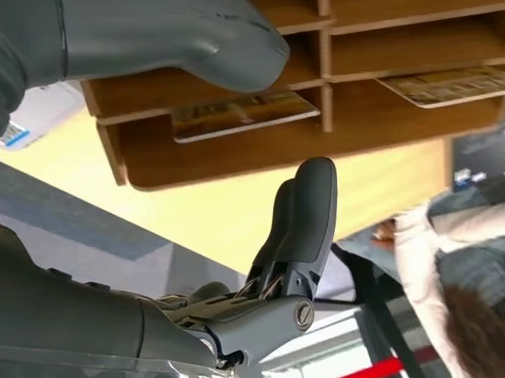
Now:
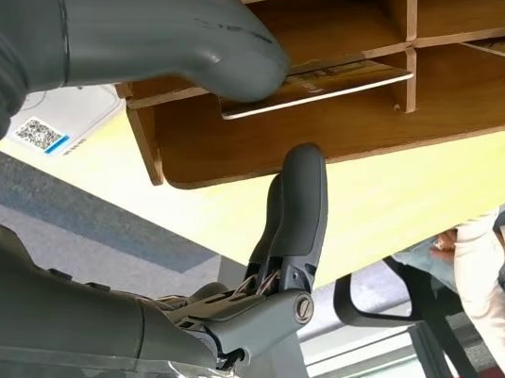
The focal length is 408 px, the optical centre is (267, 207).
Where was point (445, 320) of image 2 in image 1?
[385, 305]
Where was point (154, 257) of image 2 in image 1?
[104, 245]
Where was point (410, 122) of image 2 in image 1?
[328, 139]
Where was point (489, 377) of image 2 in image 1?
[422, 355]
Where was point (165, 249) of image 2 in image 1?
[116, 237]
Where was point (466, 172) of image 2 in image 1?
[397, 170]
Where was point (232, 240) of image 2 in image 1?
[187, 229]
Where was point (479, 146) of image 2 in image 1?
[406, 148]
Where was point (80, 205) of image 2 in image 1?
[26, 191]
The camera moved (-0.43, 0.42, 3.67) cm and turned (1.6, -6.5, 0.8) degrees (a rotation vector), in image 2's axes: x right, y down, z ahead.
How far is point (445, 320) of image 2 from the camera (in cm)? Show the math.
In image 1: (385, 305)
Lens distortion: small
Corrected for the turn = (385, 305) rotated by (-1.6, 6.5, -0.8) degrees = (440, 319)
Disparity in x = 440 − 445 = -5 px, too small to triangulate
Depth by eye ≈ 113.4 cm
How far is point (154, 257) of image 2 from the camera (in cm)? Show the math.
In image 1: (104, 245)
Lens distortion: small
Corrected for the turn = (104, 245) rotated by (-1.6, 6.5, -0.8) degrees = (156, 257)
Disparity in x = 156 − 154 = 2 px, too small to triangulate
Depth by eye ≈ 212.0 cm
